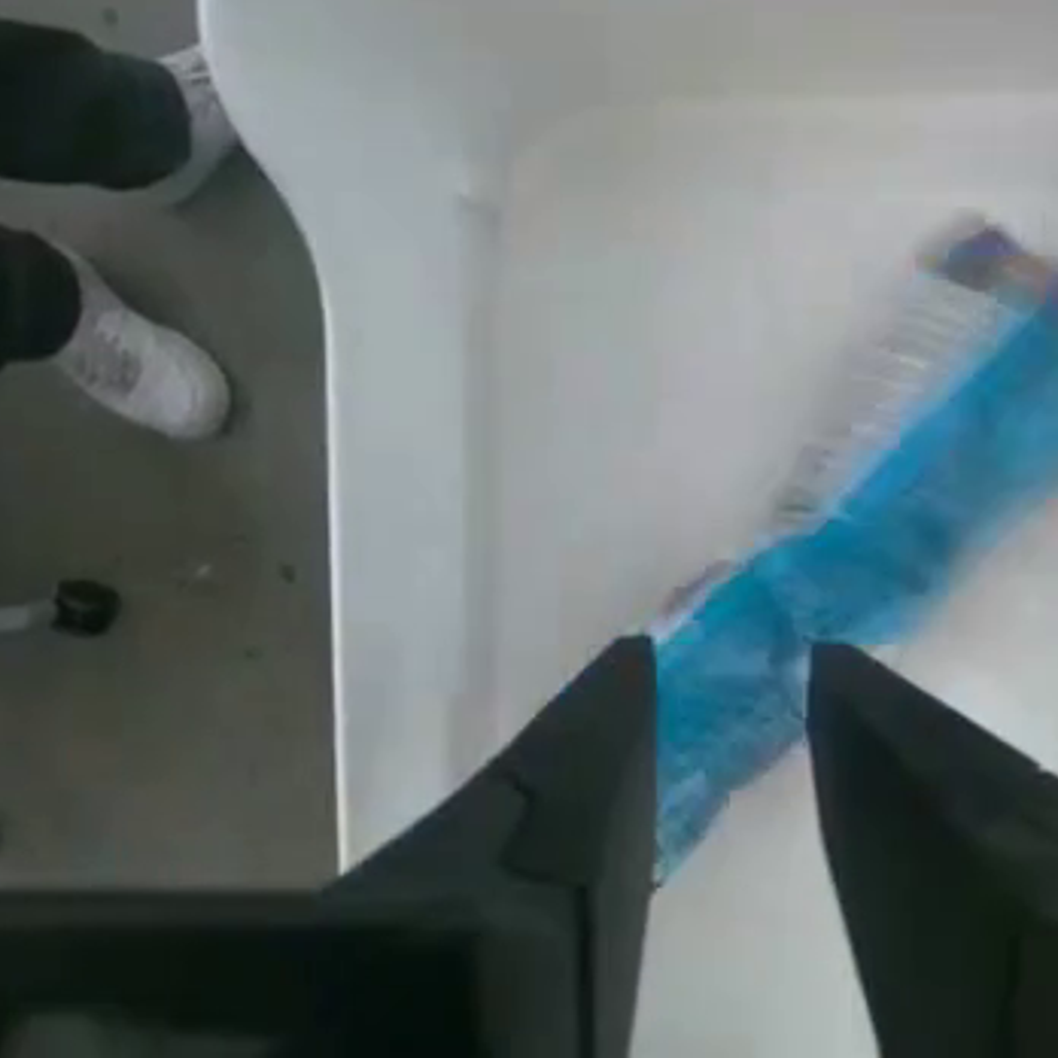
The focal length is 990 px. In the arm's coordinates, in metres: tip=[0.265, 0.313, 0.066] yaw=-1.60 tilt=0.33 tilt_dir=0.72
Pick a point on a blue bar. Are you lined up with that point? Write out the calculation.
Blue bar: pixel (916, 481)
Going straight down, the gripper lands at: (784, 596)
Gap right in the image ≈ 0.020 m
Gap up in the image ≈ 0.017 m
Image right, in the arm's axes = (cos(yaw), sin(yaw)) = (cos(-1.60), sin(-1.60)) = (-0.029, -1.000)
Image up, in the arm's axes = (-sin(yaw), cos(yaw)) = (1.000, -0.029)
Move = gap right * image right + gap up * image up = 0.020 * (-0.029, -1.000) + 0.017 * (1.000, -0.029) = (0.016, -0.020) m
Target = tip + move = (0.265, 0.313) + (0.016, -0.020) = (0.281, 0.293) m
Length of the move = sqrt(0.016^2 + (-0.020)^2) = 0.026 m
Lined up (within 0.02 m)? 0.026 >= 0.02, so no
